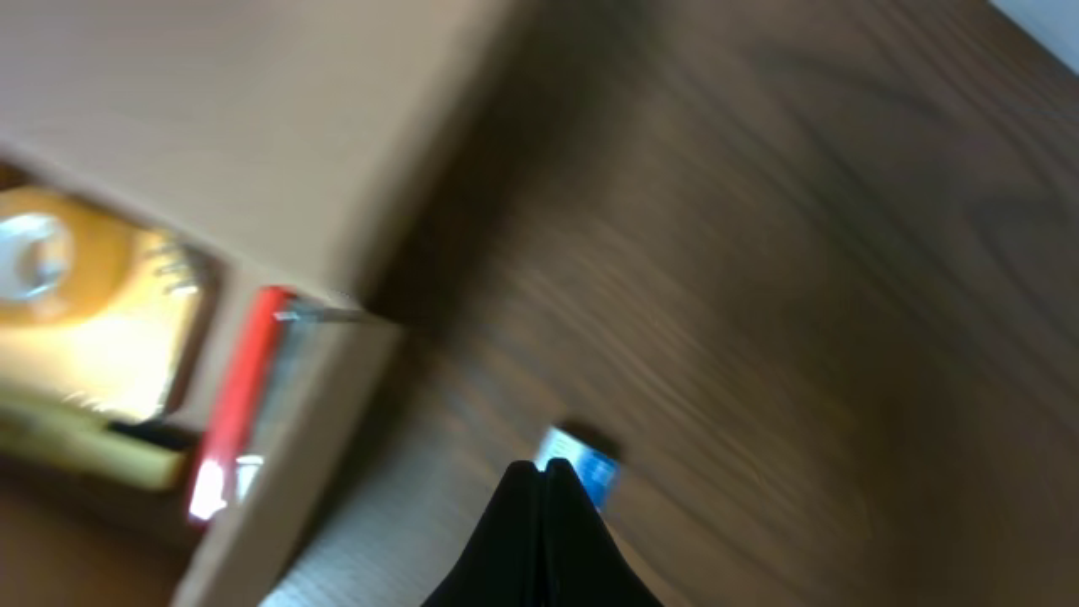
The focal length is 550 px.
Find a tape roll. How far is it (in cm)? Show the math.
Position in the image: (64, 241)
Edges: (68, 196), (68, 321)
Size in pixels = 321 − 196 = 125 px
True size ≈ 5.1 cm
Depth = focal length × true size / size in pixels = 550 × 5.1 / 125 = 22.4 cm
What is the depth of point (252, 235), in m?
0.156
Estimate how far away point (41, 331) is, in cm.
22.9
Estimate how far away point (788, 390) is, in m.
0.259
